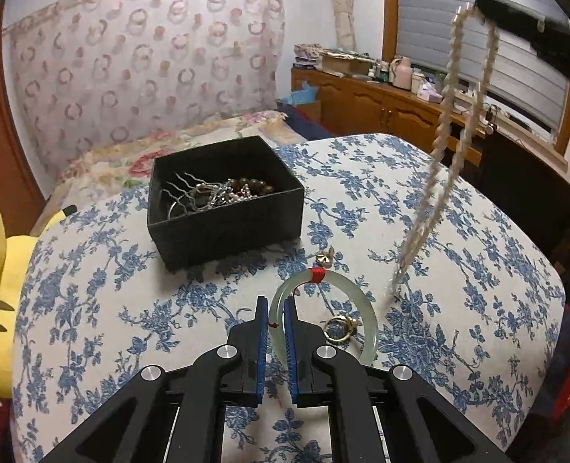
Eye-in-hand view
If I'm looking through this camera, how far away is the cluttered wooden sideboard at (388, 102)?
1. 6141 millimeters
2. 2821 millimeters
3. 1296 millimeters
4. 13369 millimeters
3. 1296 millimeters
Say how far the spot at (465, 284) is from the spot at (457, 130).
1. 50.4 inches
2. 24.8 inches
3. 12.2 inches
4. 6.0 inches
1. 50.4 inches
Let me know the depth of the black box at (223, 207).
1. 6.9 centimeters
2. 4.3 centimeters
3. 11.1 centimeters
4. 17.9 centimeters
4. 17.9 centimeters
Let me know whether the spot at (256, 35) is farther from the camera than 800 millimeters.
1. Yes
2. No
1. Yes
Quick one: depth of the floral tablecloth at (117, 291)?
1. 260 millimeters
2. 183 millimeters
2. 183 millimeters
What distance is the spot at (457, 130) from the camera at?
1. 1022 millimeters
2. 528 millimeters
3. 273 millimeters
1. 1022 millimeters
